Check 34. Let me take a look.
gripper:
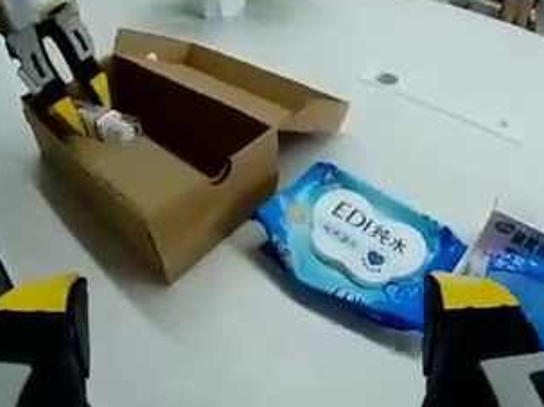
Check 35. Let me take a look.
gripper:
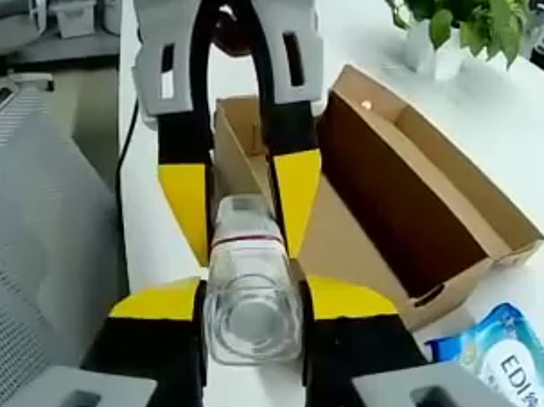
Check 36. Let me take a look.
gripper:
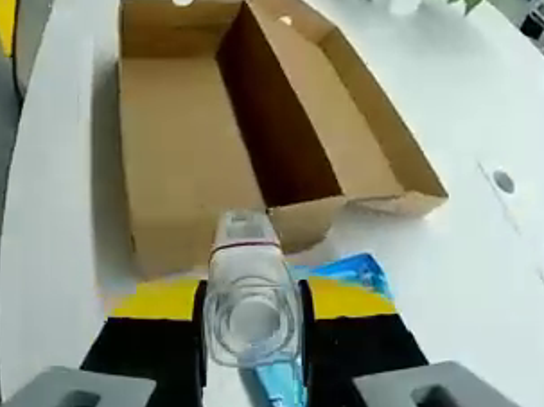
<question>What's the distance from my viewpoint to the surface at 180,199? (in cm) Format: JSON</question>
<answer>{"estimate_cm": 34.3}</answer>
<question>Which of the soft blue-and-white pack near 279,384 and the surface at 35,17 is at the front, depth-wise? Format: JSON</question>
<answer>{"estimate": "soft blue-and-white pack near 279,384"}</answer>
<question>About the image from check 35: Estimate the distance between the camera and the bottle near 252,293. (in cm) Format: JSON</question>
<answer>{"estimate_cm": 10.8}</answer>
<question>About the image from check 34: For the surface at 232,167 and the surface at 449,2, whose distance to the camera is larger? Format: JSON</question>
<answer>{"estimate": "surface at 449,2"}</answer>
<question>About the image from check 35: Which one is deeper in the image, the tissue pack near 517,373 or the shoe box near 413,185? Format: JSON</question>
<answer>{"estimate": "shoe box"}</answer>
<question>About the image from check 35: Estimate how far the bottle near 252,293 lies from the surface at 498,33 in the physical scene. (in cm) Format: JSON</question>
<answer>{"estimate_cm": 74.4}</answer>
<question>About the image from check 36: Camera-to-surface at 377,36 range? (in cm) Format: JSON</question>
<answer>{"estimate_cm": 60.6}</answer>
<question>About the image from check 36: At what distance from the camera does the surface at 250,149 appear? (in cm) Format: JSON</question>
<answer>{"estimate_cm": 39.5}</answer>
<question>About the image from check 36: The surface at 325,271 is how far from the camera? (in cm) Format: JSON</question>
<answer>{"estimate_cm": 29.1}</answer>
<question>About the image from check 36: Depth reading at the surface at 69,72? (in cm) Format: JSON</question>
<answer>{"estimate_cm": 39.7}</answer>
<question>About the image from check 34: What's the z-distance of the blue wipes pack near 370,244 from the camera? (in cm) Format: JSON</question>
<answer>{"estimate_cm": 32.1}</answer>
